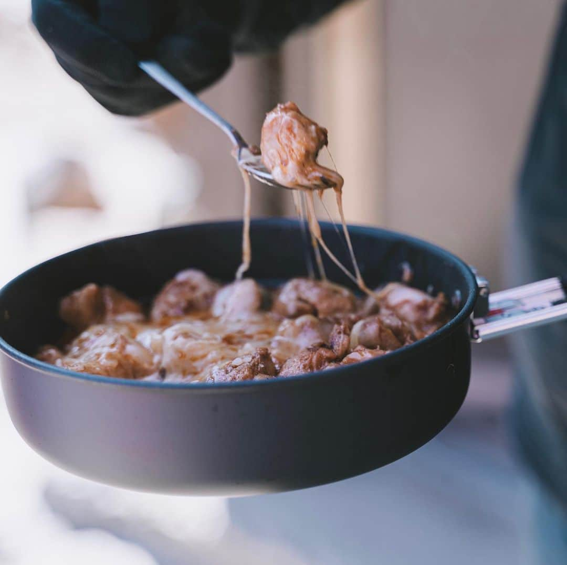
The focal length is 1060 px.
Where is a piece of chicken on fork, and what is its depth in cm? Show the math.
Position in the image: (295, 149)
Edge pixels: (273, 110), (319, 189)
Size in pixels = sqrt((319 - 273)**2 + (189 - 110)**2) = 91 px
Physical size ~ 3.3 cm
Depth = focal length * physical size / size in pixels = 1060 * 3.3 / 91 = 38.4 cm
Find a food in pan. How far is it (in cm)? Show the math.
Position in the image: (238, 329)
Edge pixels: (40, 351), (448, 317)
Size in pixels = sqrt((448 - 40)**2 + (351 - 317)**2) = 409 px
Physical size ~ 16.3 cm
Depth = focal length * physical size / size in pixels = 1060 * 16.3 / 409 = 42.2 cm
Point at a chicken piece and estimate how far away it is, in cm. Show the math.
Position in the image: (107, 354)
Edge pixels: (69, 349), (154, 360)
Size in pixels = sqrt((154 - 69)**2 + (360 - 349)**2) = 86 px
Physical size ~ 3.2 cm
Depth = focal length * physical size / size in pixels = 1060 * 3.2 / 86 = 39.4 cm
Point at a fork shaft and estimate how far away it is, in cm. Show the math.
Position in the image: (191, 100)
Edge pixels: (141, 61), (247, 146)
Size in pixels = sqrt((247 - 141)**2 + (146 - 61)**2) = 136 px
Physical size ~ 5.2 cm
Depth = focal length * physical size / size in pixels = 1060 * 5.2 / 136 = 40.5 cm
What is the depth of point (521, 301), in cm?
39.5
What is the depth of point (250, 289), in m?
0.446
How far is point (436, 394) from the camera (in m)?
0.348
